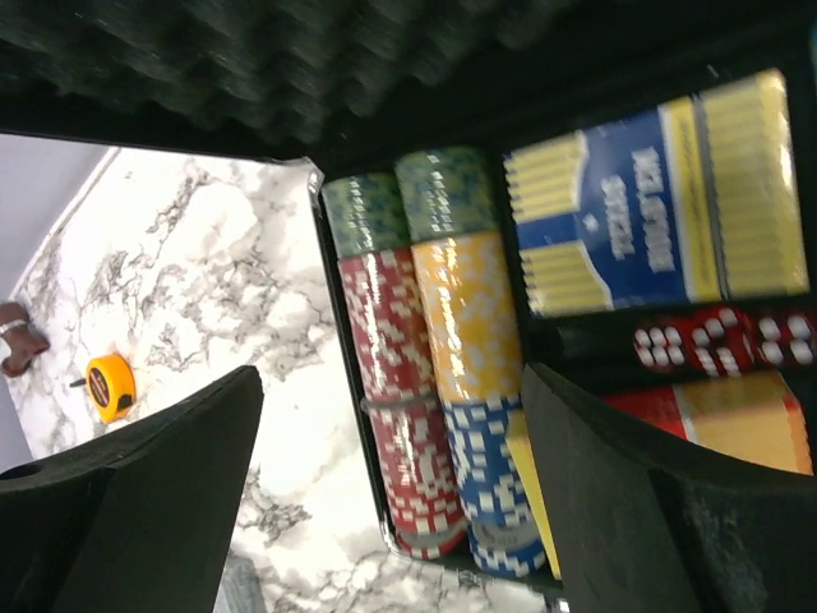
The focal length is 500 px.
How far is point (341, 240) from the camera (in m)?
0.230
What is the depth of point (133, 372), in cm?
47.1
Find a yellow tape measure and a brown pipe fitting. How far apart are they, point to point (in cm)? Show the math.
Yellow tape measure: at (109, 382), depth ~ 46.0 cm
Brown pipe fitting: at (27, 344), depth ~ 57.6 cm
Gap in the image plane ~ 16.9 cm
Depth gap = 57.6 - 46.0 = 11.6 cm
Straight-line distance = sqrt(gap in the image plane**2 + depth gap**2) = sqrt(16.9**2 + 11.6**2) = 20.5 cm
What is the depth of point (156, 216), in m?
0.400
